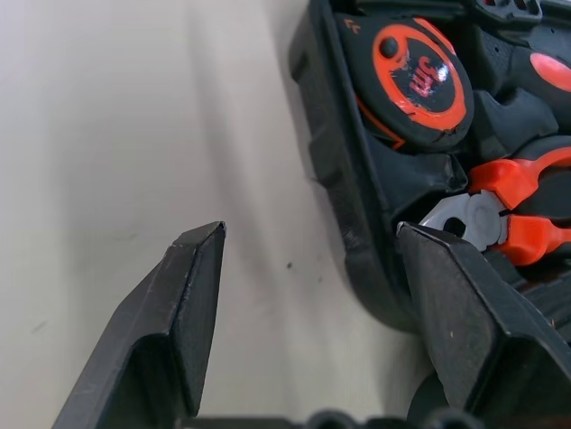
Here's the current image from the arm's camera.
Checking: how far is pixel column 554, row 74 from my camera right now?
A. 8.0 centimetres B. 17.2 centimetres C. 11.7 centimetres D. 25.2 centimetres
B
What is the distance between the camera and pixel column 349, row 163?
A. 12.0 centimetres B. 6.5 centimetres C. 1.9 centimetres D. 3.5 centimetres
A
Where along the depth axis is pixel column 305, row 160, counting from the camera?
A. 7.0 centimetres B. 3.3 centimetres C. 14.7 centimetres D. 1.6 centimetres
C
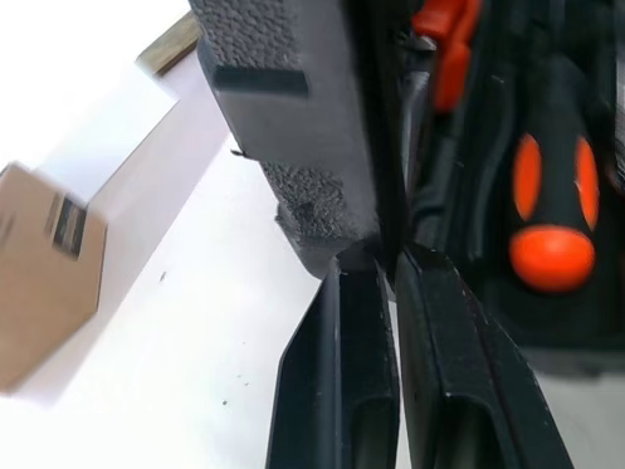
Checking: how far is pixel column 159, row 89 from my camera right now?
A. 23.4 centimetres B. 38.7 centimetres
B
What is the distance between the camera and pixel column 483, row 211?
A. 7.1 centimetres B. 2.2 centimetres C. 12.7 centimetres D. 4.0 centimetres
C
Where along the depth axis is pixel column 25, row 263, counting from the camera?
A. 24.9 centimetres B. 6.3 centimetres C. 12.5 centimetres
A
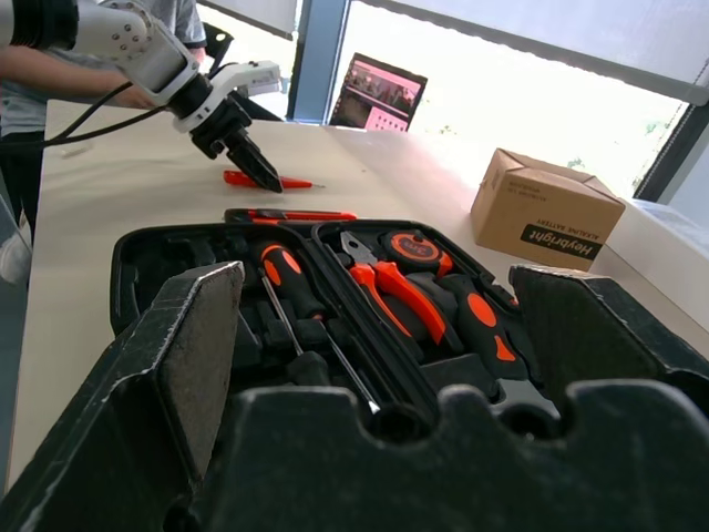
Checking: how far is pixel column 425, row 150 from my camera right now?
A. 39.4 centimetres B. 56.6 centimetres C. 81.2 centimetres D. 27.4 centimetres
C
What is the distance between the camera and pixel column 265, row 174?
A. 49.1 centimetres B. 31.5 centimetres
A
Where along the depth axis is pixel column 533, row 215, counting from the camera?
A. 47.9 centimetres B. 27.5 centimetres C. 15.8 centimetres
A
